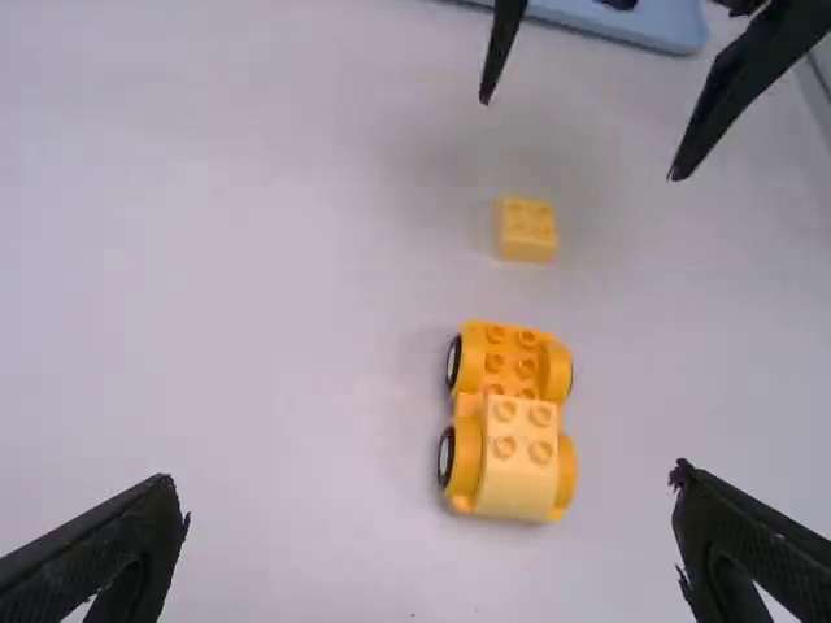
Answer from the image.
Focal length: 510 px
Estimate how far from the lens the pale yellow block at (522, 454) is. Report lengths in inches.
8.5 inches
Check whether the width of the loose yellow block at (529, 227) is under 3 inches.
yes
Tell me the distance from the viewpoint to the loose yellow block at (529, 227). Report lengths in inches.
12.2 inches
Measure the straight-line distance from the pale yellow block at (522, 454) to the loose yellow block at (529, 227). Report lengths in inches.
5.8 inches
